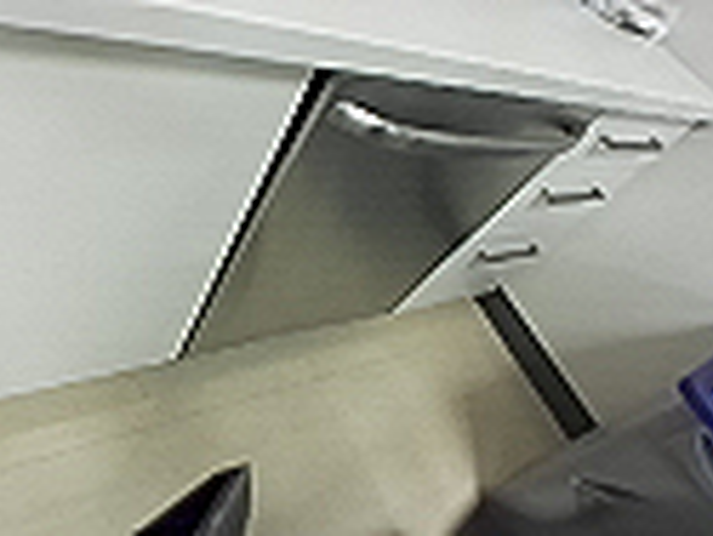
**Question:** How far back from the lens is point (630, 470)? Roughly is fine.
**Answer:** 98 cm.

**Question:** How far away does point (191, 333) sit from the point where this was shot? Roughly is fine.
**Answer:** 103 cm.

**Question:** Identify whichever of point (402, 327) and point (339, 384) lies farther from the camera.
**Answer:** Point (402, 327).

